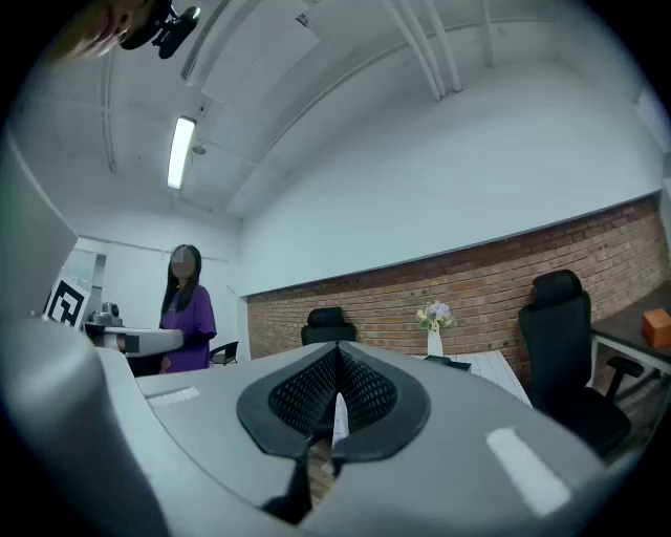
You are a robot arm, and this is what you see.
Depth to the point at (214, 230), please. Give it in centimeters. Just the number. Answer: 270.2
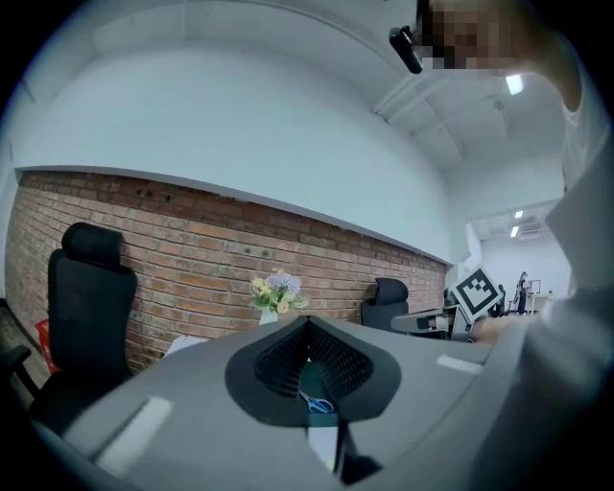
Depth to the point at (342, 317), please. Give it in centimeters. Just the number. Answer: 81.6
